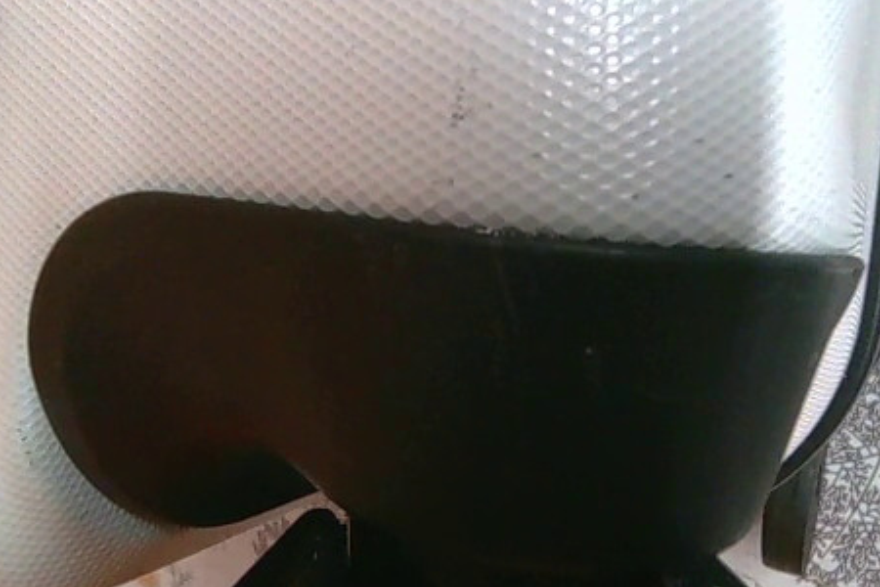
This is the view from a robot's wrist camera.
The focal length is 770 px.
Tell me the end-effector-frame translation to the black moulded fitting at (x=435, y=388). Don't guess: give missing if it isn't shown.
Left by 5 mm; up by 35 mm; back by 17 mm.
